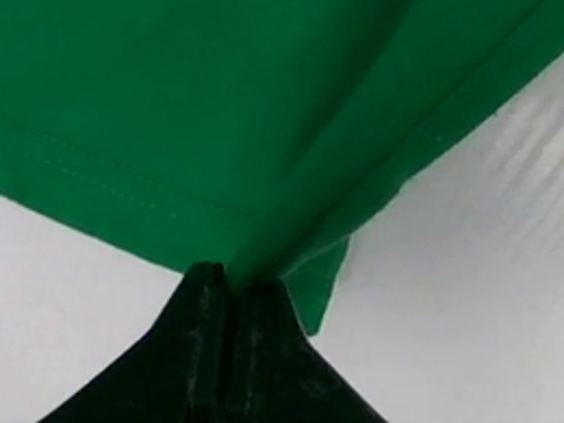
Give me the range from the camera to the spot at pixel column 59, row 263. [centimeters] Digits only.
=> 21.2
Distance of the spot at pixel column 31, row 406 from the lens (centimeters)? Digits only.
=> 24.0
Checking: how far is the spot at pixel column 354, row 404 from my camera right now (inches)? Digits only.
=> 3.4
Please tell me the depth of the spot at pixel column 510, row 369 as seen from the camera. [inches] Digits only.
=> 7.7
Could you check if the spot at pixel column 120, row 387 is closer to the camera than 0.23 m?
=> Yep.
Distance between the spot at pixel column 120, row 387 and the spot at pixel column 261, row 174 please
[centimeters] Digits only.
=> 9.7
